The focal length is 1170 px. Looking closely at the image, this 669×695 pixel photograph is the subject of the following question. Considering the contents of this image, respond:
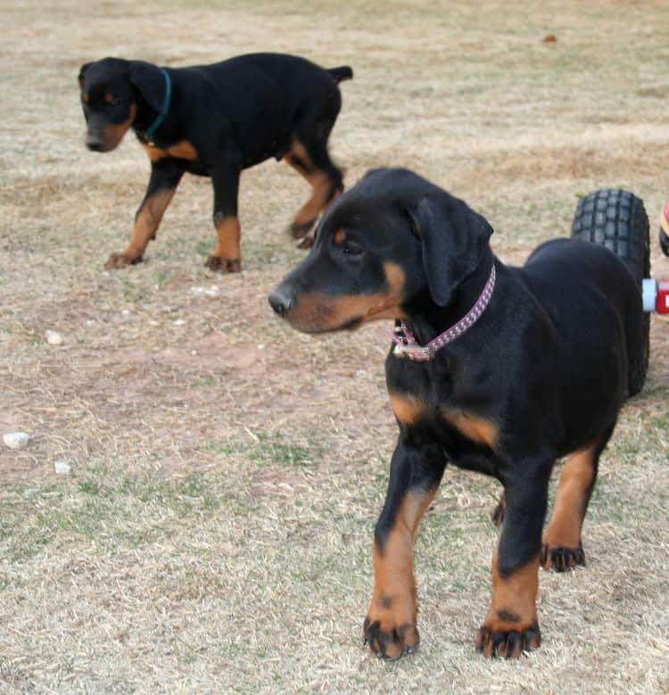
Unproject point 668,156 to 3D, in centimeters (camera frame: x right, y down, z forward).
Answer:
(268, -153, 939)

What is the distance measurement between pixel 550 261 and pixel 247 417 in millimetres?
1667

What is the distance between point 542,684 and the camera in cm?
304

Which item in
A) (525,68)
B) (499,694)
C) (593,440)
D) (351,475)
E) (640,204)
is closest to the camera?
(499,694)

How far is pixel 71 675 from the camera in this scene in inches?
123

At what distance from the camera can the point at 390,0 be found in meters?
22.2

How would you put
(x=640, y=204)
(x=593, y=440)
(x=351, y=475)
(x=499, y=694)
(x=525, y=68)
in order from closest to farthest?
(x=499, y=694) < (x=593, y=440) < (x=351, y=475) < (x=640, y=204) < (x=525, y=68)

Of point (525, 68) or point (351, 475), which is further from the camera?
point (525, 68)

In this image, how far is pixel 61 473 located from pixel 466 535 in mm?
1520

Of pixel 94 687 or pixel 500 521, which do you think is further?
pixel 500 521

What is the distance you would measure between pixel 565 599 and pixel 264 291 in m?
3.29

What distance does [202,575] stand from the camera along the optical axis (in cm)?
362

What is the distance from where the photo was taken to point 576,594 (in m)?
3.49

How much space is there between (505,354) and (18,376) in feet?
9.30

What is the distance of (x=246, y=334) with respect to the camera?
5.73 m

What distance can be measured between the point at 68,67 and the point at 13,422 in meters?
11.2

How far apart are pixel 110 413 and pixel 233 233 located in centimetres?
212

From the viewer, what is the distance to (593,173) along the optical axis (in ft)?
29.3

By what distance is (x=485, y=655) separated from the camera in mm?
3160

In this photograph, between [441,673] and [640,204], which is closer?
[441,673]

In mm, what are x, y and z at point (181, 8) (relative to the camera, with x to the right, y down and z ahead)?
(-2848, -6311, 21797)

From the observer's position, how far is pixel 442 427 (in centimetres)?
310

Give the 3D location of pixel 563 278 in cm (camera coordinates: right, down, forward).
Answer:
(69, -21, 352)
